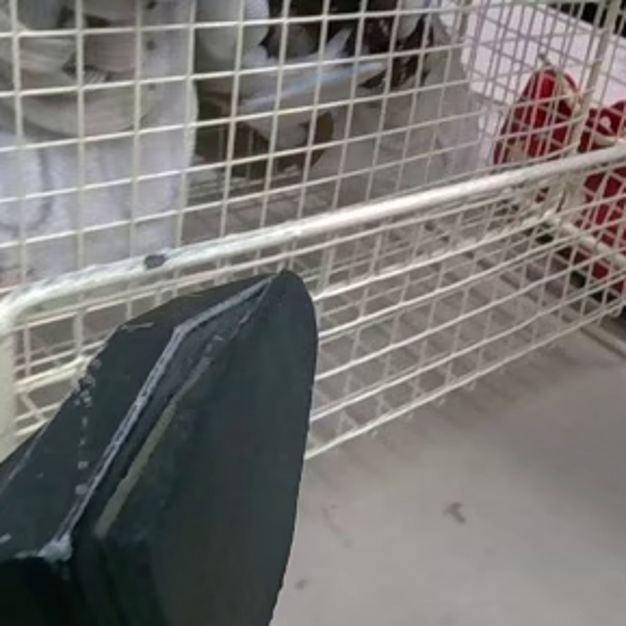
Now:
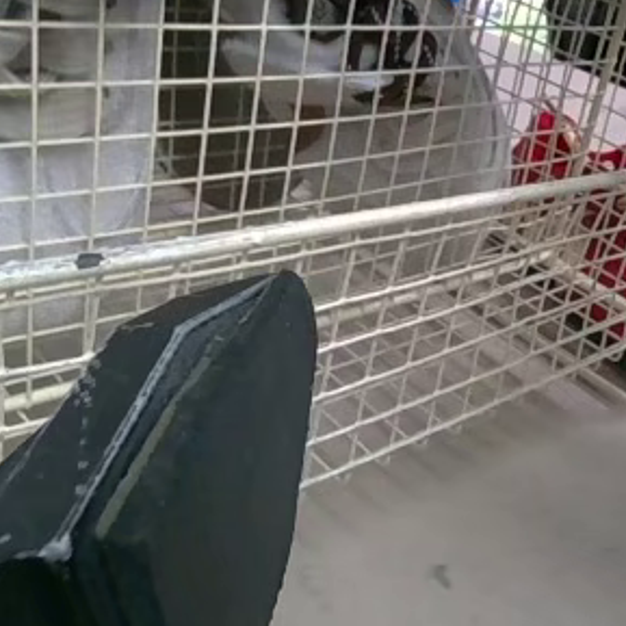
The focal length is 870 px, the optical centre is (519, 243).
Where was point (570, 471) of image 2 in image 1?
[578, 416]
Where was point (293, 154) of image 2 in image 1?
[313, 135]
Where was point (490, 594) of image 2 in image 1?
[508, 529]
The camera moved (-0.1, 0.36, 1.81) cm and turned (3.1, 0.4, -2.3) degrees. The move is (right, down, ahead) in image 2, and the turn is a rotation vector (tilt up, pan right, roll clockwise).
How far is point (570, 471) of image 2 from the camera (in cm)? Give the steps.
Same point in image 1: (578, 416)
Lens distortion: small
Without the rotation = (578, 416) rotated by (-3.1, -0.4, 2.3) degrees = (565, 468)
Shift in x = 565 - 570 = -5 px, too small to triangulate
Estimated depth ≈ 28.5 cm
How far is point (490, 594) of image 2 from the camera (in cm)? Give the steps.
Same point in image 1: (508, 529)
Lens distortion: small
Without the rotation = (508, 529) rotated by (-3.1, -0.4, 2.3) degrees = (489, 581)
Shift in y = 581 - 594 = -13 px
Pixels from centre = 581 - 243 = 338 px
Depth = (focal length · move down - pixels from centre · move ahead) / shift = (870 · 0.36 - 338 · 1.81) / (-13) = (313.2 - 611.78) / (-13) = -298.58 / (-13) = 23.0 cm
